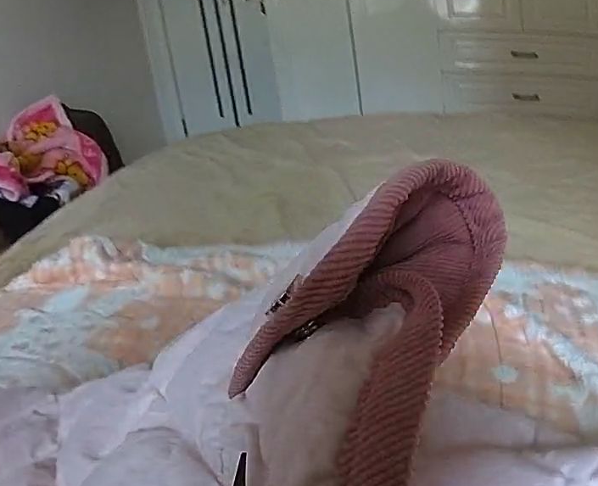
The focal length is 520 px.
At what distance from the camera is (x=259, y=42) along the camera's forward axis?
2.940 m

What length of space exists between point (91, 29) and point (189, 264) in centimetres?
257.3

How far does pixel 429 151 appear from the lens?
3.684ft

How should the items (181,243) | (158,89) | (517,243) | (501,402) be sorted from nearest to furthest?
1. (501,402)
2. (517,243)
3. (181,243)
4. (158,89)

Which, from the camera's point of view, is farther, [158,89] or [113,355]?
[158,89]

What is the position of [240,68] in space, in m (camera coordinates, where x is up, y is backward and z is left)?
(1.087, -3.075, 0.354)

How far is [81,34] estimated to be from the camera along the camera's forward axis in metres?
2.558

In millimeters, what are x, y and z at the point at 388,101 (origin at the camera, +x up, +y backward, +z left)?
(696, -2440, -422)

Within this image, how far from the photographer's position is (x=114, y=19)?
111.68 inches

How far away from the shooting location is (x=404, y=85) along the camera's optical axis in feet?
7.837

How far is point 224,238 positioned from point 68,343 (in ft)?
0.986

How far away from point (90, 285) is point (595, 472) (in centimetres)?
63.6

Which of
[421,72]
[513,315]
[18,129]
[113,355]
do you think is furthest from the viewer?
[421,72]

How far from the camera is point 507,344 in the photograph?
0.449 metres

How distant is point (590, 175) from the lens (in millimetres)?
907

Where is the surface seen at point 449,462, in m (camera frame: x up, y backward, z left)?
(-0.123, -0.269, -0.087)

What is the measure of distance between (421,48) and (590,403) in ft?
7.301

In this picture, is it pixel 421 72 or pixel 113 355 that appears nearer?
pixel 113 355

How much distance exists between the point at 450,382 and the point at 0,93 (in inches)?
91.94

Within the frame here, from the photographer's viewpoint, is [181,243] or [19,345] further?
[181,243]

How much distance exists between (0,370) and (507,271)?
60.0 centimetres

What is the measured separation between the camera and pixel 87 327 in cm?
58.5

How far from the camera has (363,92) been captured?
2450 millimetres
